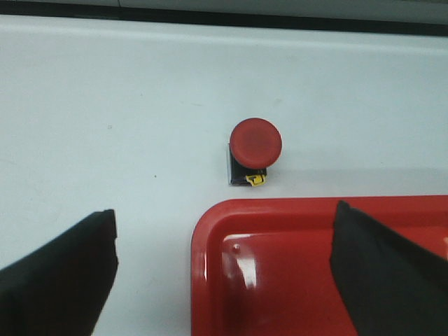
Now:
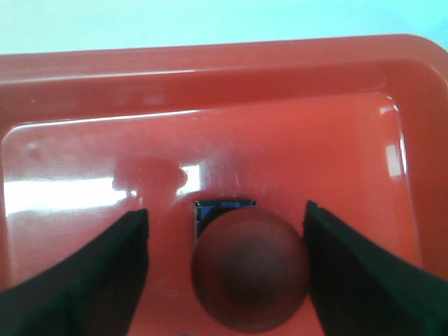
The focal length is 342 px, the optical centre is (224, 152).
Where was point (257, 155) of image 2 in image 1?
hidden
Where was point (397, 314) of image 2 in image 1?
on the gripper
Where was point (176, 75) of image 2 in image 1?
[325, 213]
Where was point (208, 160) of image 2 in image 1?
hidden
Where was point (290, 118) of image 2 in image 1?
hidden
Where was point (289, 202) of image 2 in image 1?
hidden
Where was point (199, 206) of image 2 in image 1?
hidden
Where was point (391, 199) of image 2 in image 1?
out of view
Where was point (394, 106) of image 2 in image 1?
out of view
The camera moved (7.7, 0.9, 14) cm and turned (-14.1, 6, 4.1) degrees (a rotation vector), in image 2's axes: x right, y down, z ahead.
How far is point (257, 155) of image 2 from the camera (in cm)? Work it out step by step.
Same point in image 1: hidden, so can't triangulate
Estimated depth ≈ 19.4 cm
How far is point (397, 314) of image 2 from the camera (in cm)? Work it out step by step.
Same point in image 1: it moves with the camera, so can't triangulate
Estimated depth ≈ 6.7 cm
